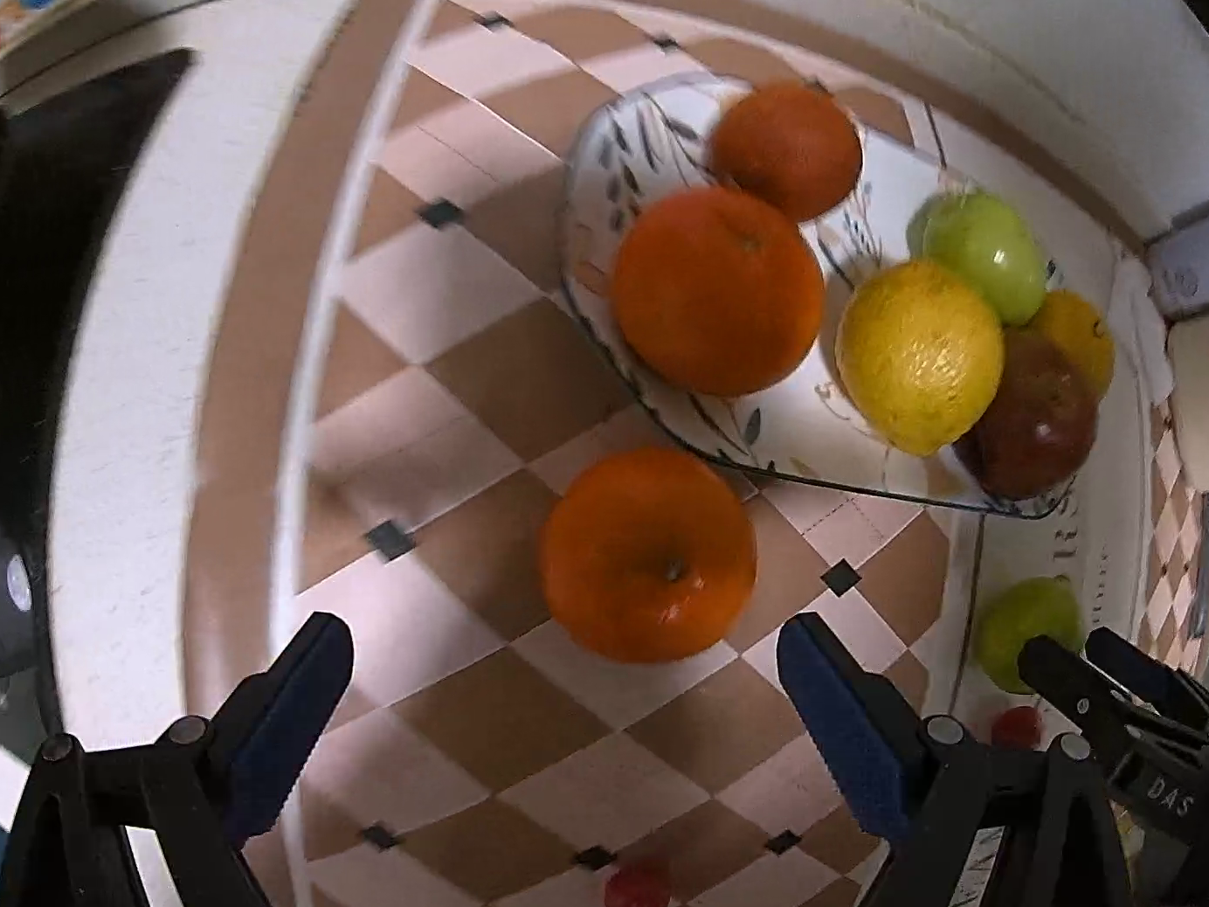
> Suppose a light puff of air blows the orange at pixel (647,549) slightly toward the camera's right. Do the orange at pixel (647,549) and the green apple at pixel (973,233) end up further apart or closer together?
Closer together
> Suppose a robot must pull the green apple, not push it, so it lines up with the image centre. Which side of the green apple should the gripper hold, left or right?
Left
